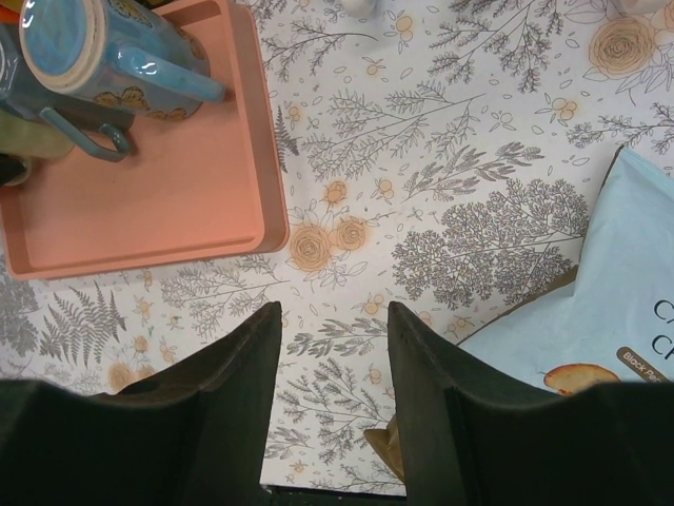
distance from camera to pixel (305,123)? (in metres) About 0.370 m.
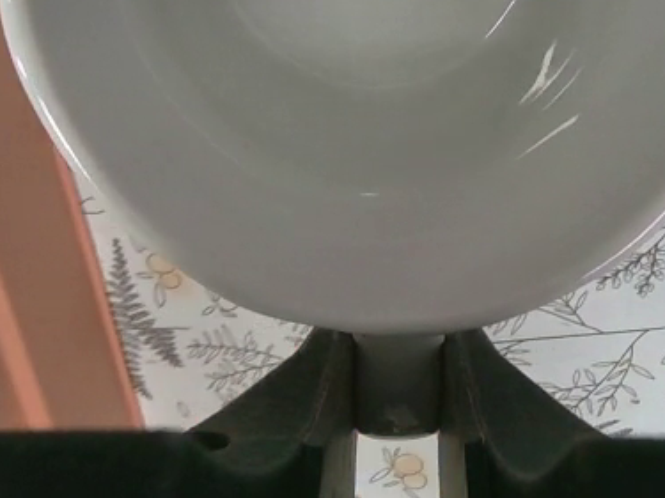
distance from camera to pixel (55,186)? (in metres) About 0.215 m.
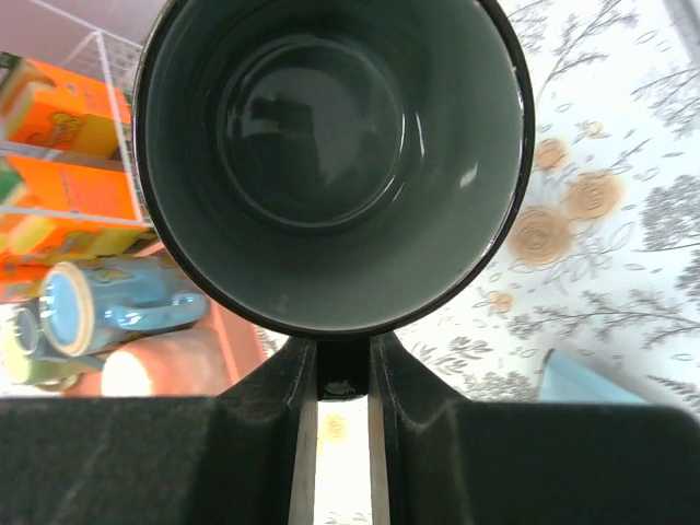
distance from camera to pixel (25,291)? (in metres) About 0.505 m.
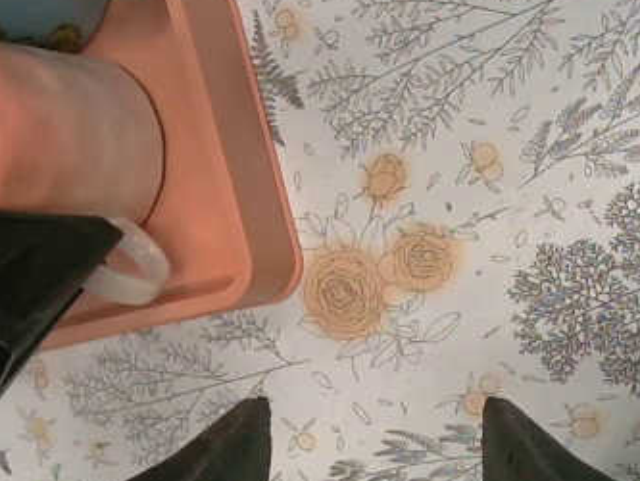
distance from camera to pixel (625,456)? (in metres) About 0.296 m.
